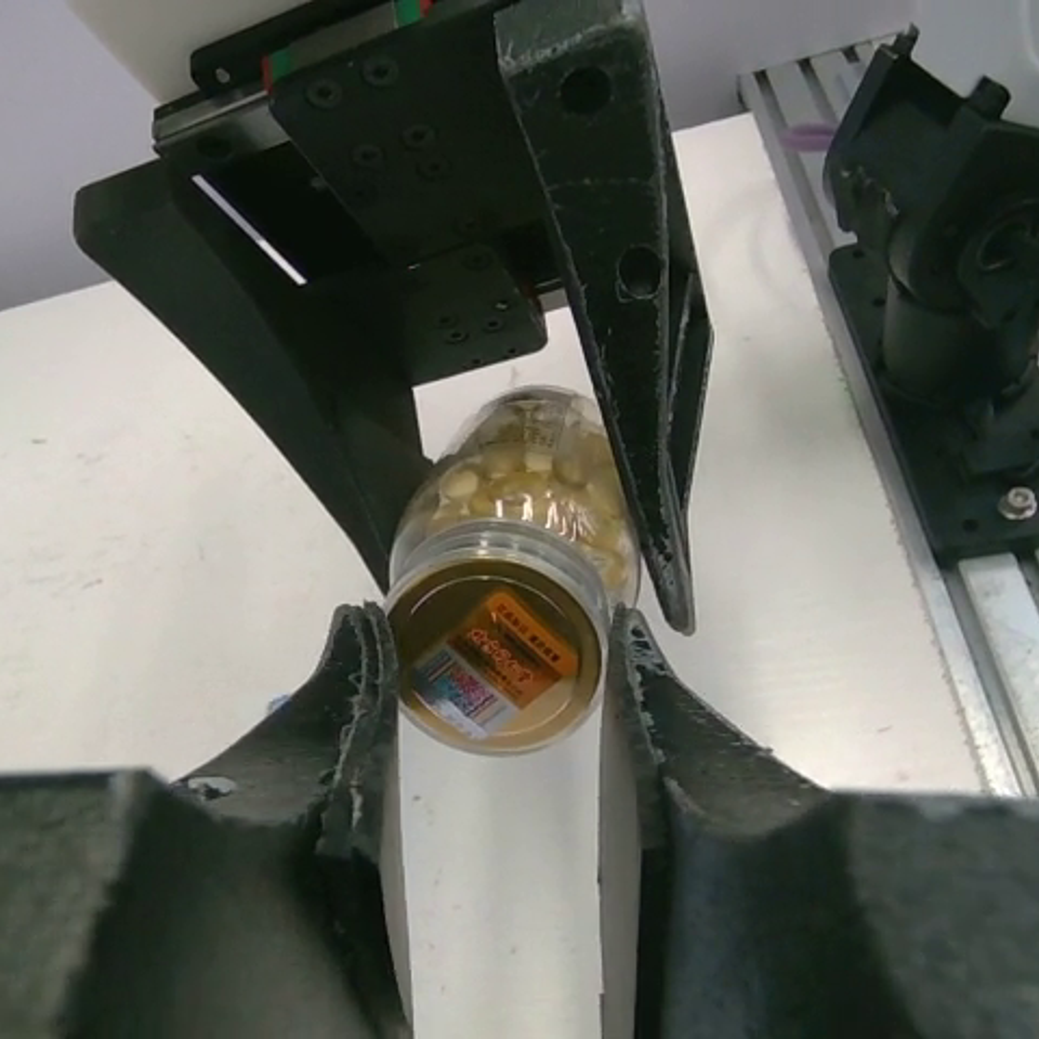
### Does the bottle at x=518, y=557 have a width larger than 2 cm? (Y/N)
Y

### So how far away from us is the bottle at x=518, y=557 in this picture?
0.134 m, roughly.

